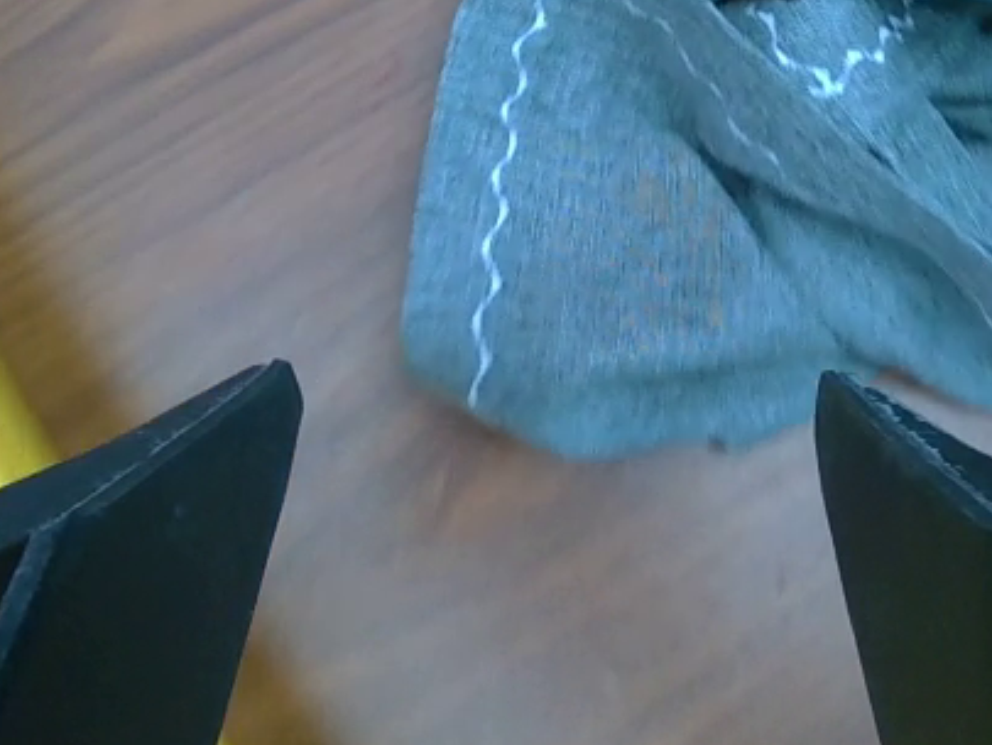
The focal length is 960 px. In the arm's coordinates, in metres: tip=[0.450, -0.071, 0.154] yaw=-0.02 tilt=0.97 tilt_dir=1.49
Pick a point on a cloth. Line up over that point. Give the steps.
Cloth: pixel (843, 136)
Going straight down, the gripper lands at: (533, 378)
Offset right in the image ≈ 0.077 m
Offset up in the image ≈ 0.062 m
Image right, in the arm's axes = (cos(yaw), sin(yaw)) = (cos(-0.02), sin(-0.02)) = (1.000, -0.020)
Image up, in the arm's axes = (-sin(yaw), cos(yaw)) = (0.020, 1.000)
Move = offset right × image right + offset up × image up = 0.077 × (1.000, -0.020) + 0.062 × (0.020, 1.000) = (0.078, 0.060) m
New position = tip + move = (0.450, -0.071) + (0.078, 0.060) = (0.528, -0.011) m
Distance to move = √(0.078² + 0.060²) = 0.098 m
Lined up to begin with (within 0.02 m)? 0.098 ≥ 0.02, so no
